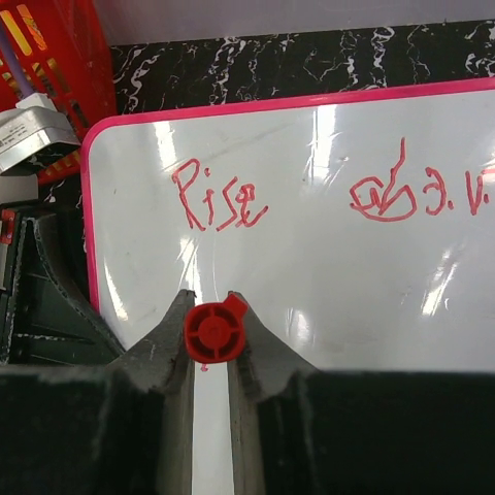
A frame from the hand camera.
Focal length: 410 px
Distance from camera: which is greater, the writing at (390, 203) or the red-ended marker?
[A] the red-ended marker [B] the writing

[B] the writing

